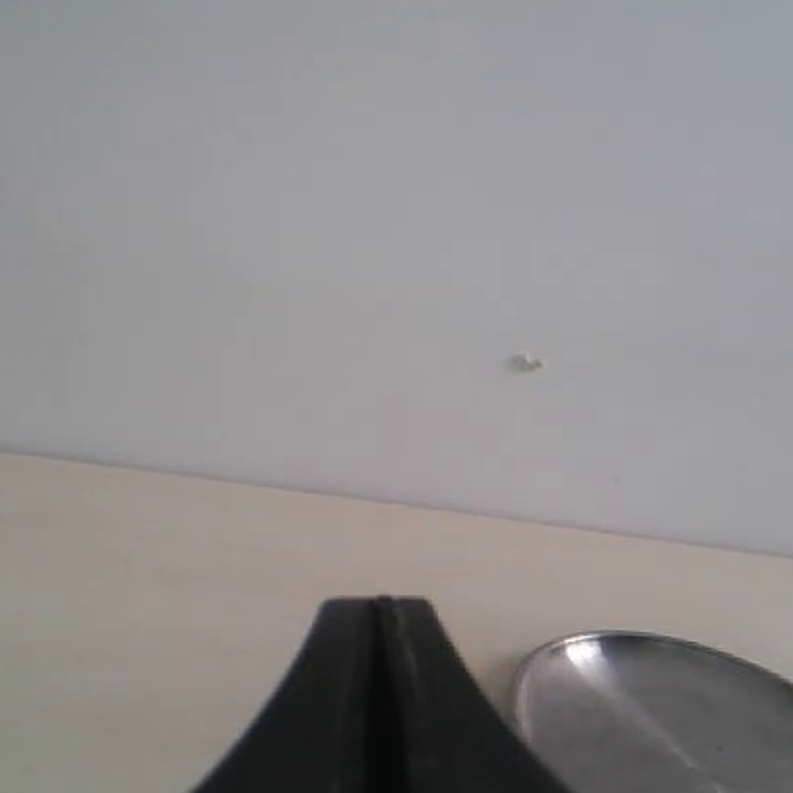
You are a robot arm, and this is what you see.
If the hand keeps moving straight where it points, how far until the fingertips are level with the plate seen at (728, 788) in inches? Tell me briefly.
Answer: The plate seen at (728, 788) is 10.5 inches ahead.
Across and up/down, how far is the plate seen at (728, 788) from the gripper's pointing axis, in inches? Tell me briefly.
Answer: Shift 6.6 inches right and 10.1 inches down.
